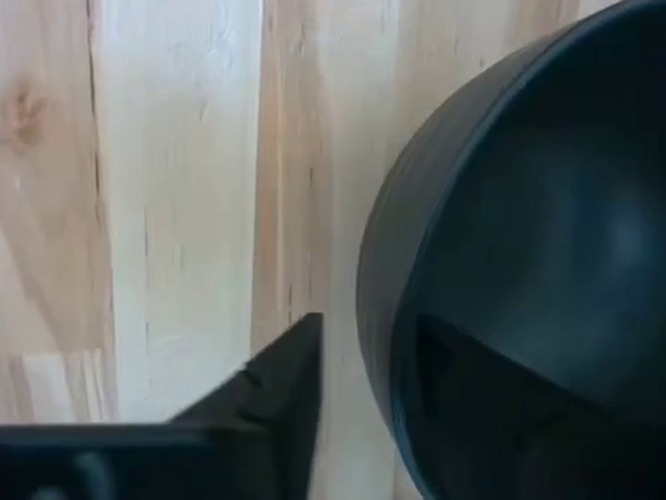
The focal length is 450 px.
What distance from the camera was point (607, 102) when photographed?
141 mm

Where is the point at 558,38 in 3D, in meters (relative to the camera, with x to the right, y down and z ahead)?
(0.045, -0.042, 0.090)

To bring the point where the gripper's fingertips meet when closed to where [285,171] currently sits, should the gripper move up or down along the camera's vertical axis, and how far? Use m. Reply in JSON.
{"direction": "up", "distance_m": 0.046}

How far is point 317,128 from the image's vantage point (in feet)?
0.496

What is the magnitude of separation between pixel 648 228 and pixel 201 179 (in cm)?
15.9

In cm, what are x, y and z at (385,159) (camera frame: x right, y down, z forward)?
(1.9, -3.3, 16.4)

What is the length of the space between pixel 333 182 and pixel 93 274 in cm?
8.3

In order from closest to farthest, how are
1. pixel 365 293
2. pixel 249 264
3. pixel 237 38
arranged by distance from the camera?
pixel 365 293
pixel 237 38
pixel 249 264

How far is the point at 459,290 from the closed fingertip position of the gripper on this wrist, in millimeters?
66

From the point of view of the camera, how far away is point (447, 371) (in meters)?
0.082

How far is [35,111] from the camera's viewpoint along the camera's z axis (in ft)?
0.393

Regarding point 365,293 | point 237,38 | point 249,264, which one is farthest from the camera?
point 249,264

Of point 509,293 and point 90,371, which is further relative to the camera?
point 509,293

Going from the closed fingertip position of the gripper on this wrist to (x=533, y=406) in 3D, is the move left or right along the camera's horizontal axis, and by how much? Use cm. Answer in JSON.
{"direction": "right", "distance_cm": 1.8}

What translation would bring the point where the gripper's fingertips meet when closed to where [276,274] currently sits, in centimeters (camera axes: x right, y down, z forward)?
(-2.9, -1.2, 5.0)

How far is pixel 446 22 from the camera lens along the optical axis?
0.522 feet

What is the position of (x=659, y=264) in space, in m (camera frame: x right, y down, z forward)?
(0.121, 0.005, 0.166)

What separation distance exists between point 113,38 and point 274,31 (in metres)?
0.046

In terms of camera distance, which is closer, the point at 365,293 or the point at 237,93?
the point at 365,293

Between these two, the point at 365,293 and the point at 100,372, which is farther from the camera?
the point at 100,372

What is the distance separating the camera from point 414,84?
160 millimetres

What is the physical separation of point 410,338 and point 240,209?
7.7 cm

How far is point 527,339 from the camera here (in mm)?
173

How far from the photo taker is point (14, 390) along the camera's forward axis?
136mm

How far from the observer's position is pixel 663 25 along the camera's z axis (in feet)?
0.362

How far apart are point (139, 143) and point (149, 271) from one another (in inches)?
1.56

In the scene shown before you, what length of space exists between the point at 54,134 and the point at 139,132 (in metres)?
0.022
